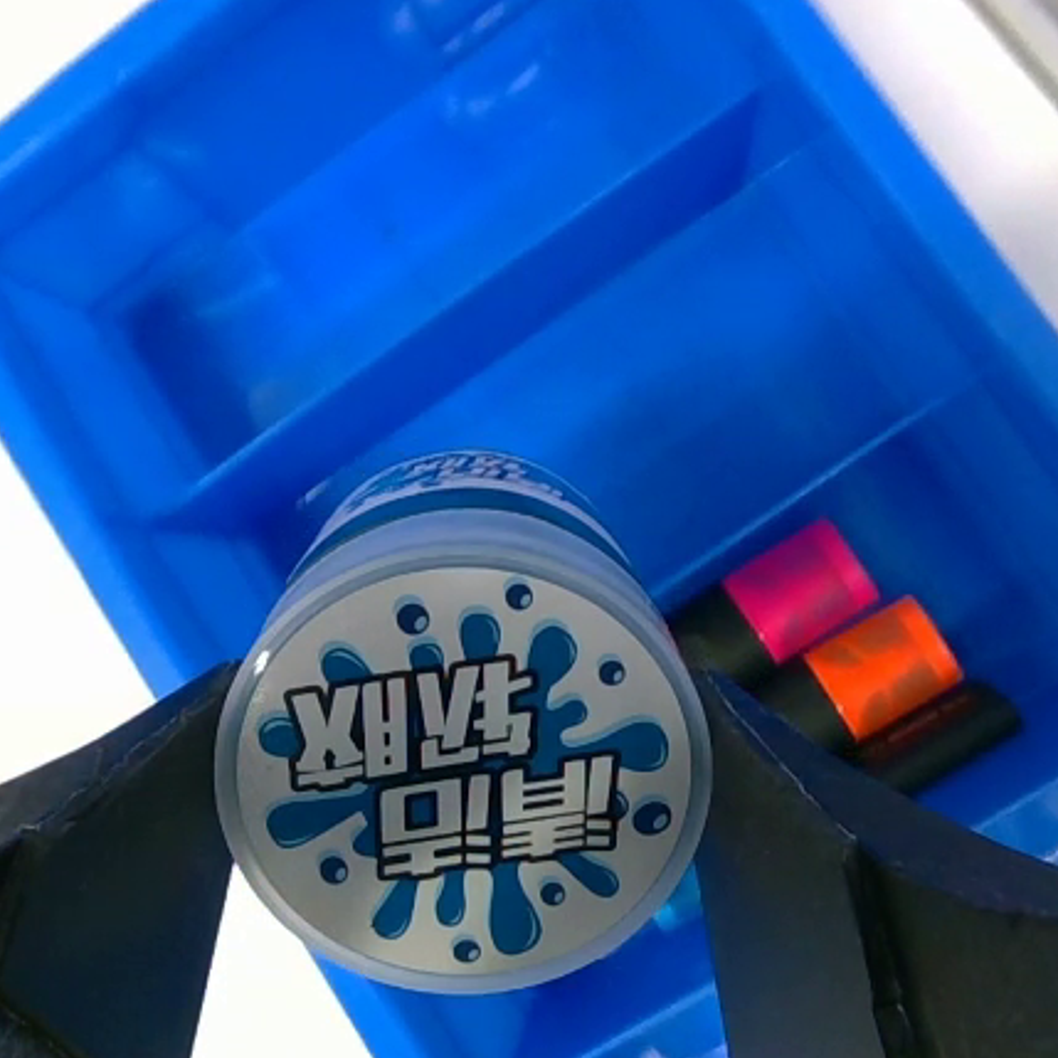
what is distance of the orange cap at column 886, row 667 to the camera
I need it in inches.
9.8 inches
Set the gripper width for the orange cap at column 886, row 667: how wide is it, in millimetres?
32 millimetres
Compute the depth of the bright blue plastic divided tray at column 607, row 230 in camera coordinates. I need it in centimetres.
24.3 centimetres
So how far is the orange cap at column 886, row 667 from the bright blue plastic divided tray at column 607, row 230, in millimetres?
132 millimetres
